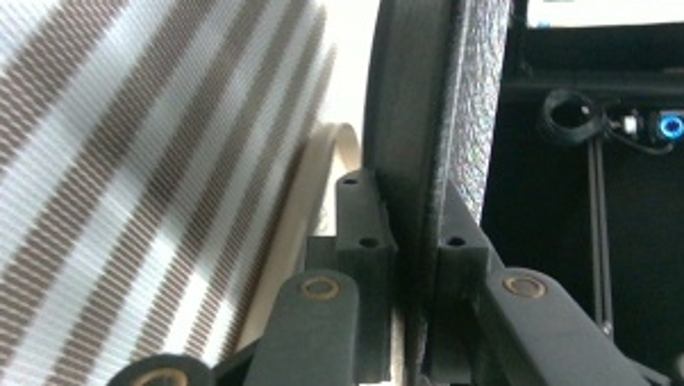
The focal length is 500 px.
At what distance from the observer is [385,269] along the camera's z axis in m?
0.081

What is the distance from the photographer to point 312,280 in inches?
2.88

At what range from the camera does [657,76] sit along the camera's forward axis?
133.0cm

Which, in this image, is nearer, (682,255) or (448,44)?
(448,44)

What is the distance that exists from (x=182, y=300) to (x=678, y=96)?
1.505m

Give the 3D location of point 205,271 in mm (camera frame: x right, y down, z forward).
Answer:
(-43, 25, 158)

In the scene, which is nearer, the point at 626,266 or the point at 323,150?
the point at 323,150

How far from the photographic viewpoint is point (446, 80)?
0.075 metres

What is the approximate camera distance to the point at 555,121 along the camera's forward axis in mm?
1426

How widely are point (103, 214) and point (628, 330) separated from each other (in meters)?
1.277

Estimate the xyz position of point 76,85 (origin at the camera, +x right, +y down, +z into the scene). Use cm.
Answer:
(-5.6, -2.3, 10.4)

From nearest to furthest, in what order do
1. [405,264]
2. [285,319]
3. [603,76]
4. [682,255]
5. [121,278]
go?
1. [285,319]
2. [405,264]
3. [121,278]
4. [682,255]
5. [603,76]

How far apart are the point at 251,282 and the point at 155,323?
0.054m

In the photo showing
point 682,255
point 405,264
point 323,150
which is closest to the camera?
point 405,264

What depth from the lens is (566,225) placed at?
1.304m

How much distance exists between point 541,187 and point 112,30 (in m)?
1.407

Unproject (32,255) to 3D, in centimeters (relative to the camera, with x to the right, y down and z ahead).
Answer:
(-6.1, 1.2, 9.8)

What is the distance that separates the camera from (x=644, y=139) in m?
1.306

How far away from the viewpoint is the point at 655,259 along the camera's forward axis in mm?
1178

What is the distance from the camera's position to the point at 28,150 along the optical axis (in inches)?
3.73

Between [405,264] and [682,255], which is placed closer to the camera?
[405,264]

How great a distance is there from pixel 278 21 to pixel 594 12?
1864 millimetres

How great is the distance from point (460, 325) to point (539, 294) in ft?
0.055
